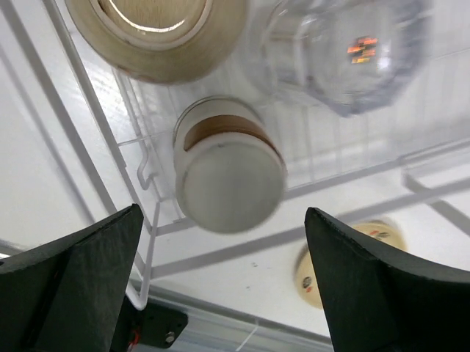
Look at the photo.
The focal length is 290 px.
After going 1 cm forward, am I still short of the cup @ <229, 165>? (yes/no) Yes.
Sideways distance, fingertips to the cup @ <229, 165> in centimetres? 0.3 cm right.
